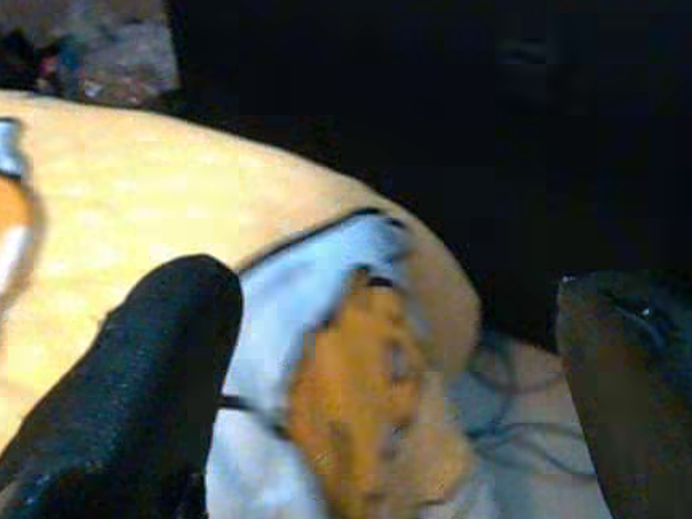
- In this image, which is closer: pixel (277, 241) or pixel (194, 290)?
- In this photo, of pixel (277, 241) and pixel (194, 290), the one closer to the camera is pixel (194, 290).
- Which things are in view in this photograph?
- In view are two black gripper fingers, a light-coloured surface with a curved edge, an orange and pale item, part of a similarly coloured item, and some thin cables.
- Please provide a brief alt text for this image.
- Gripper above an orange and pale item
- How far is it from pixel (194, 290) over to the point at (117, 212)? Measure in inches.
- The distance separating pixel (194, 290) and the point at (117, 212) is roughly 10.5 in.
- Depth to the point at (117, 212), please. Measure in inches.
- The distance between the camera and the point at (117, 212) comes out to 13.2 in.
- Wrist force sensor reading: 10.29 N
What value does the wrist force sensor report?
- 10.29 N
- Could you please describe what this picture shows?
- The picture shows two black gripper fingers above a light-coloured surface with a curved edge, on which lies an orange and pale blue-white item with dark edging.
